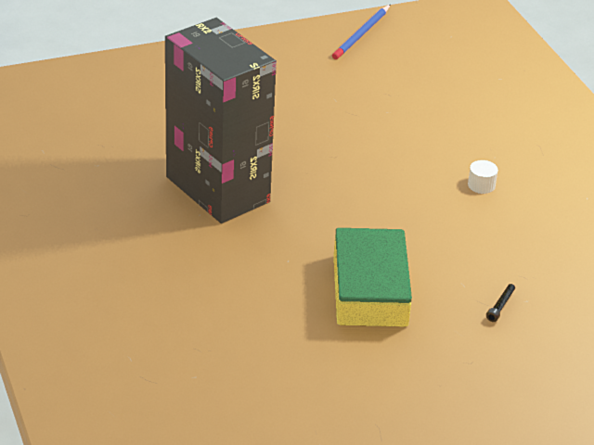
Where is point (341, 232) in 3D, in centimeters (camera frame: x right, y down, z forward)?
(4.2, 0.9, 146.9)

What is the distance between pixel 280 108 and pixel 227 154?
0.742ft

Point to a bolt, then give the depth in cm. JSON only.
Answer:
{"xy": [499, 304], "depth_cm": 143.8}

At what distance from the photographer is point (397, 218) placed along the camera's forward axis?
5.077ft

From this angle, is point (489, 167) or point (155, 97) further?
point (155, 97)

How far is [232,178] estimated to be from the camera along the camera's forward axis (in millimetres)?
1501

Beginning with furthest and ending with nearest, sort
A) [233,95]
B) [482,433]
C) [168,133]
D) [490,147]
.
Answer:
1. [490,147]
2. [168,133]
3. [233,95]
4. [482,433]

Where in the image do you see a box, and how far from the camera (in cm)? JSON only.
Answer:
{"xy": [219, 118], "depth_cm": 145.3}

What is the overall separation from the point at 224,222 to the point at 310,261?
101 mm

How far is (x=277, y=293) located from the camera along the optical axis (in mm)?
1450

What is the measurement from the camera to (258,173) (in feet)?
4.996

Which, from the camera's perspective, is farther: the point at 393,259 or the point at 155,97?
the point at 155,97

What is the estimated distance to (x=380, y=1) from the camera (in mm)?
3185

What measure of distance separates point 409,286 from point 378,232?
0.266 feet

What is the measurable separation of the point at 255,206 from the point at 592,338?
359 millimetres

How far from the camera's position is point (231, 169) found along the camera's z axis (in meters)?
1.493

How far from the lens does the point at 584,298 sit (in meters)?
1.465

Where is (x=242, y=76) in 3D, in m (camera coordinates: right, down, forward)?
(-0.050, -0.135, 1.435)

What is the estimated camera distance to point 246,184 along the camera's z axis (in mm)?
1519
